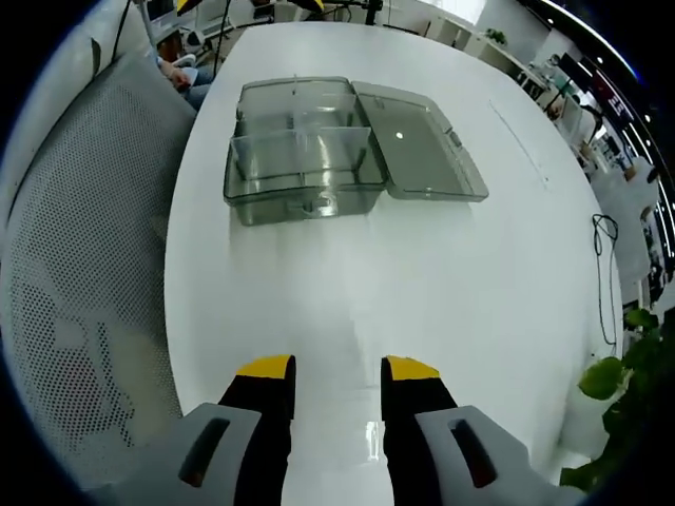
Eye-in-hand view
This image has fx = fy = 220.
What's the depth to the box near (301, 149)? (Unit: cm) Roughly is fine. 17 centimetres
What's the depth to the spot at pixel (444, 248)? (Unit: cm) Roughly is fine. 19 centimetres
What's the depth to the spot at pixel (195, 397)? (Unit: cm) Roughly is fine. 13 centimetres
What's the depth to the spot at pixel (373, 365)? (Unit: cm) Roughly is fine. 15 centimetres
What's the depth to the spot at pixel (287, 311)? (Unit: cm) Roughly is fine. 16 centimetres
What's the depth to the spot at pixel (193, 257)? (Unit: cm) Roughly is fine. 16 centimetres
